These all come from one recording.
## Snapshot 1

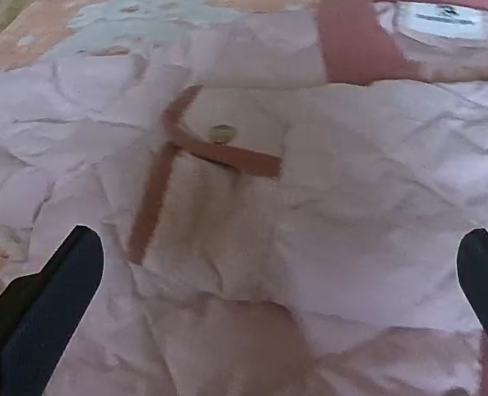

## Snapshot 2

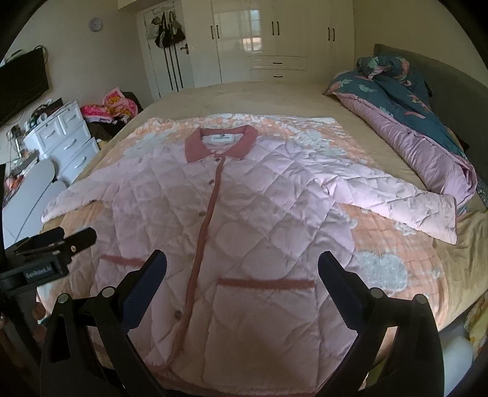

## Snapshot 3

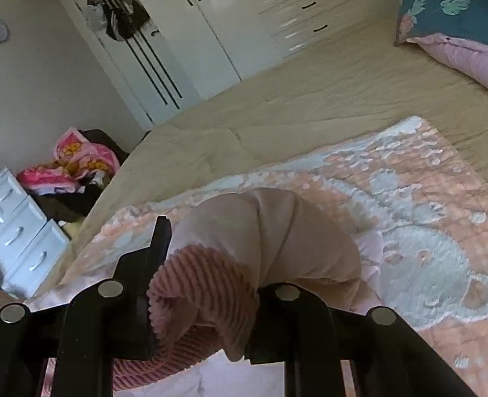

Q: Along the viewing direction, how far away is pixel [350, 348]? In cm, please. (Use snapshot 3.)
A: I'd estimate 7.2 cm.
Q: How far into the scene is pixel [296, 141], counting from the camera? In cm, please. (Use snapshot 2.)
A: Around 58.4 cm.
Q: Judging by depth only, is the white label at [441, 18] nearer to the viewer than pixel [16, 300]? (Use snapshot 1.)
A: No
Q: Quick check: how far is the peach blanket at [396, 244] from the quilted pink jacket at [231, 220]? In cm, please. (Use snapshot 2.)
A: ~34.2 cm
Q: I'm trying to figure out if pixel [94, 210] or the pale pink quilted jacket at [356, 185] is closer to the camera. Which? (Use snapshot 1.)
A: The pale pink quilted jacket at [356, 185], I think.
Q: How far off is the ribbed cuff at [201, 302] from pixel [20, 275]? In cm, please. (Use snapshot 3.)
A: About 176.5 cm, straight-line.
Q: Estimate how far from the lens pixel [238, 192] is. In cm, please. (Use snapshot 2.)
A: It's about 40.3 cm away.
